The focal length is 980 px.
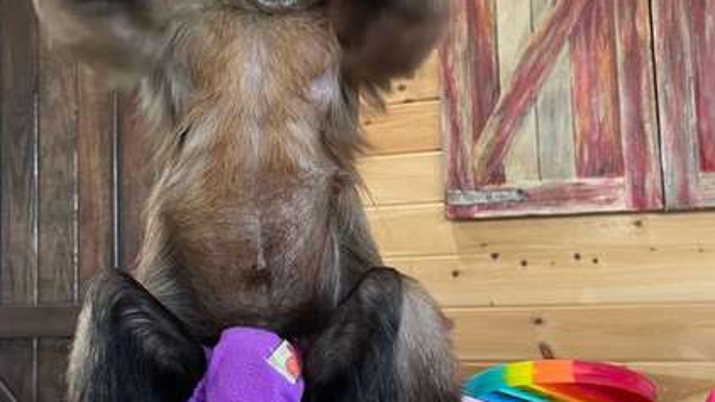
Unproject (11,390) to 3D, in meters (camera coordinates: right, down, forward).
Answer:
(-1.20, 0.66, 3.33)

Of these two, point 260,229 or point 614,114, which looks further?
point 614,114

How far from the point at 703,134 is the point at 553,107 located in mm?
397

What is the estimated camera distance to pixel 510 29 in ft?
9.49

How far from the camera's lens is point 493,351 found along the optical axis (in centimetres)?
284

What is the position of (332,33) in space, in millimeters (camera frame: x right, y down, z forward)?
(-35, -237, 1392)

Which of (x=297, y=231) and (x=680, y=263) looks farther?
(x=680, y=263)

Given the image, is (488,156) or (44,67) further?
(44,67)

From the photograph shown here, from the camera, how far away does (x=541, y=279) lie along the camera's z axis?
2.82 meters

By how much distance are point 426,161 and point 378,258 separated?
1586 millimetres

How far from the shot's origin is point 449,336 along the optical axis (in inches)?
51.2

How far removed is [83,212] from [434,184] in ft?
4.06

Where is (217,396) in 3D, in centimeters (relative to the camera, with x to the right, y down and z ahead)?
(-15, 21, 105)

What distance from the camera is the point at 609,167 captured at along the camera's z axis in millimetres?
2767

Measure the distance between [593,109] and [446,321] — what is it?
1.63 metres

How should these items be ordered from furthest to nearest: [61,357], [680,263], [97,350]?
[61,357], [680,263], [97,350]

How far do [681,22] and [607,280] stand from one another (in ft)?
2.36

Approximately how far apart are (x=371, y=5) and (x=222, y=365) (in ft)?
1.96

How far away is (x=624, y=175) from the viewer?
9.01 feet

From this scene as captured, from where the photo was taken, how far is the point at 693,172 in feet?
8.83

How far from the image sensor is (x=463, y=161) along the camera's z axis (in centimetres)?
290

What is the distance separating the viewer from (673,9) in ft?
8.96

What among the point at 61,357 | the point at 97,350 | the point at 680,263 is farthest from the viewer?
the point at 61,357
